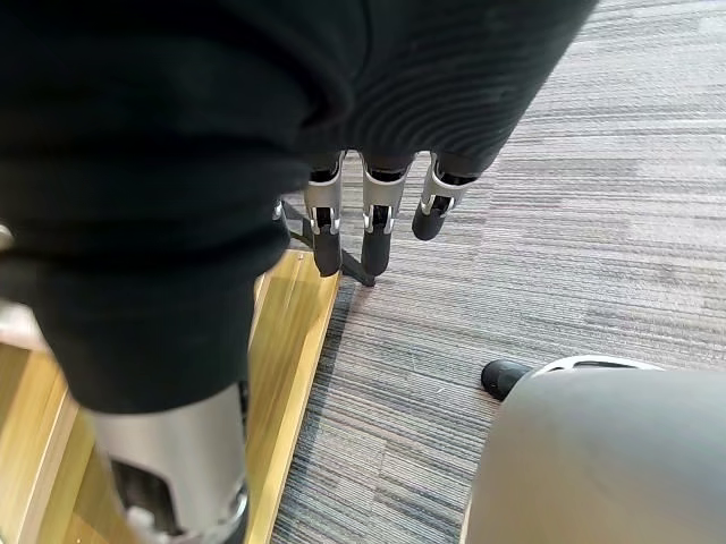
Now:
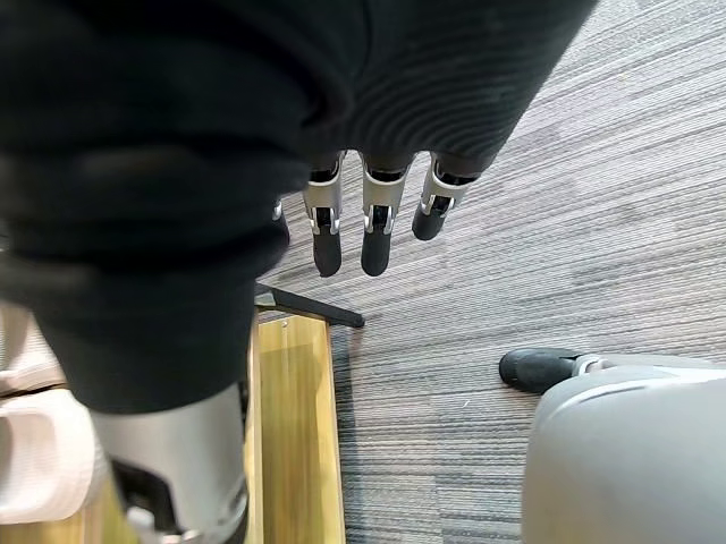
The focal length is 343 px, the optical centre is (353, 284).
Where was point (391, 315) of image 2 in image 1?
[403, 286]
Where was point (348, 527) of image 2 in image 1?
[295, 456]
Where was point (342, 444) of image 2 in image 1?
[314, 385]
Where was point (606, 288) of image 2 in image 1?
[613, 335]
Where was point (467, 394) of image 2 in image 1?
[444, 383]
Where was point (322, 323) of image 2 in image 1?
hidden
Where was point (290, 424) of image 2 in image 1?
[275, 350]
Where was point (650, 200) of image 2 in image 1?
[692, 269]
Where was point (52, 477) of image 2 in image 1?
hidden
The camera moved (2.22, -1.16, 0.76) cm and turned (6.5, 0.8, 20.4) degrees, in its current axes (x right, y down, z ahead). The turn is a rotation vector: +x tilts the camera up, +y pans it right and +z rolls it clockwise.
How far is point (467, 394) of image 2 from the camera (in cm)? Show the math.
Match in image 1: (444, 383)
Lens distortion: small
With the camera's turn undone = (444, 383) rotated by (-6.5, -0.8, -20.4) degrees = (479, 386)
Disparity in x = 479 - 467 = 12 px
Pixels from centre = 479 - 353 = 126 px
Depth = (focal length * move right - pixels from centre * move ahead) / disparity = (343 * 2.22 - 126 * 0.76) / 12 = (761.46 - 95.76) / 12 = 665.7 / 12 = 55.5 cm
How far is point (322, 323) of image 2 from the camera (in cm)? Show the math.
Match in image 1: hidden, so can't triangulate
Depth by eye ≈ 60.7 cm
